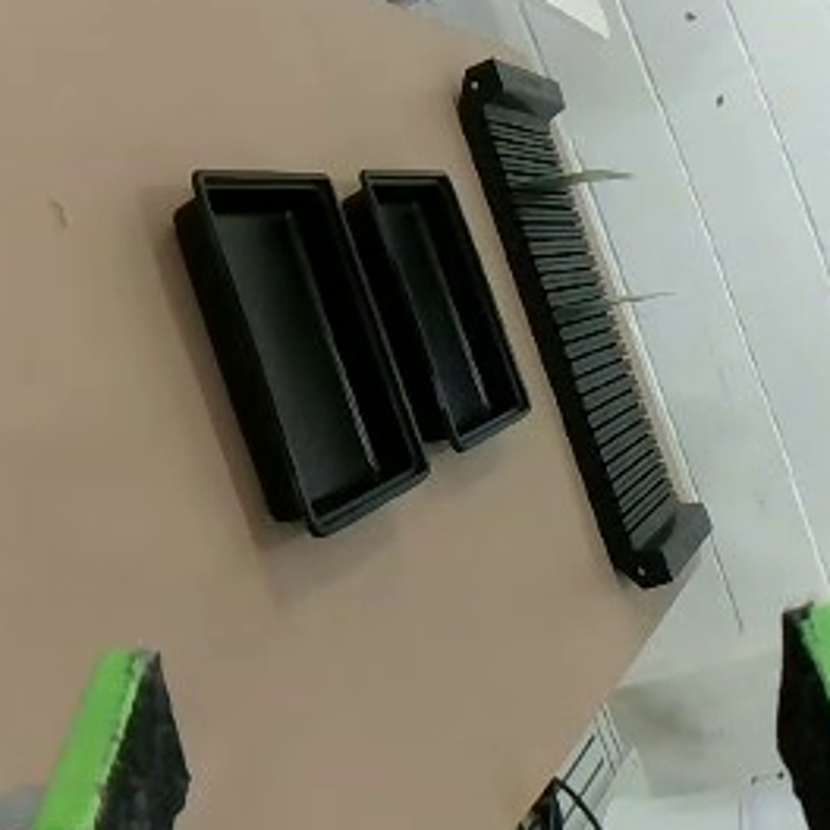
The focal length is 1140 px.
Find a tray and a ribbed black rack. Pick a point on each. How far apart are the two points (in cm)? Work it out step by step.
Tray: pixel (293, 325), depth ≈ 62.8 cm
Ribbed black rack: pixel (507, 105), depth ≈ 101.9 cm
Difference across the image ≈ 22.4 cm
Depth difference = 101.9 - 62.8 = 39.1 cm
Distance = √(difference across the image² + depth difference²) = √(22.4² + 39.1²) = 45.1 cm
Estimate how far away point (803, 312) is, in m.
2.082
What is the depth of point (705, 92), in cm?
213.5
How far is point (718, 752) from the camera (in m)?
2.184
